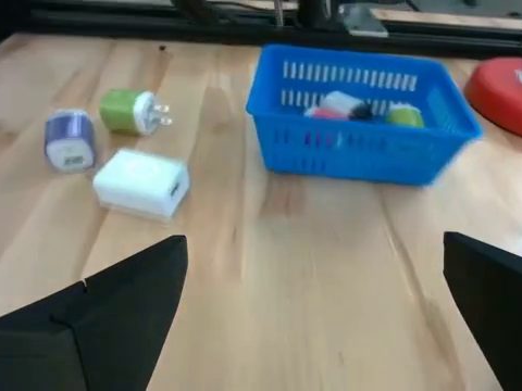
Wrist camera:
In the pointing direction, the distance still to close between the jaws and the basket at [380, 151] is 13.8 cm.
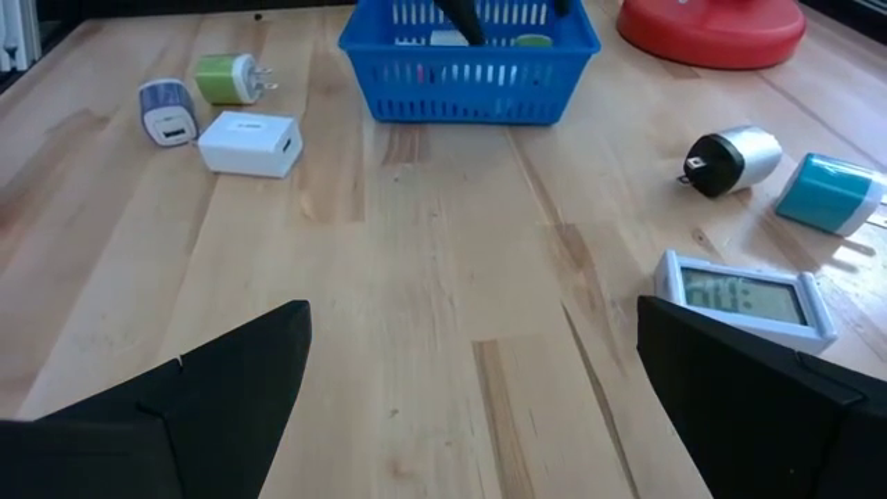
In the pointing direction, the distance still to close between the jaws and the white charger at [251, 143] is 16.5 cm.
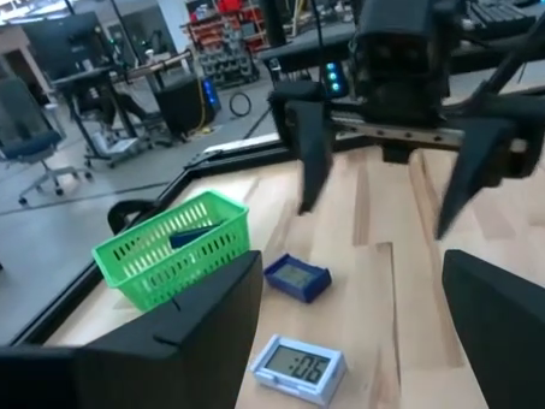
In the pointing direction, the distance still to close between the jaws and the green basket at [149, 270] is 22.5 cm.
